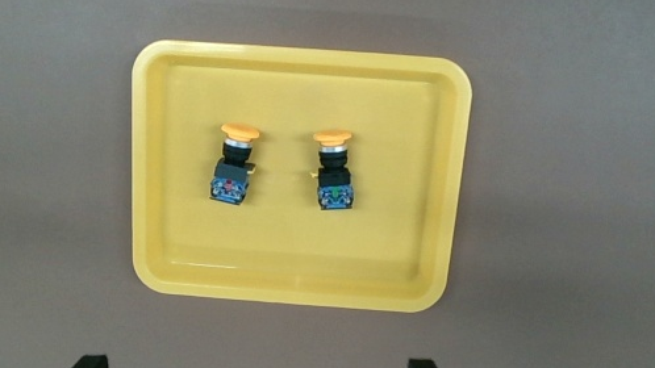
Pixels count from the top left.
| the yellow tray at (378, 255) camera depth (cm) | 56.2 |
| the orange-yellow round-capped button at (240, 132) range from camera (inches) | 20.1 |
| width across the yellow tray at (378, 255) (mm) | 332 |
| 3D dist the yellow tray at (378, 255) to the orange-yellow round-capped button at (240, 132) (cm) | 20.3 |
